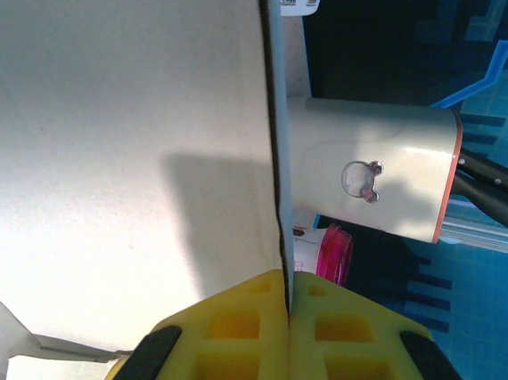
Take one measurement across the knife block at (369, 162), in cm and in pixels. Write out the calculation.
Real size ~ 13.3 cm
Edge pixels: (362, 224), (376, 104)
Size in the image = sqrt((376 - 362)**2 + (224 - 104)**2) = 121 px
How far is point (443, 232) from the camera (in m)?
0.760
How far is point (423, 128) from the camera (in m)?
0.332
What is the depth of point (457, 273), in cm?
72.1
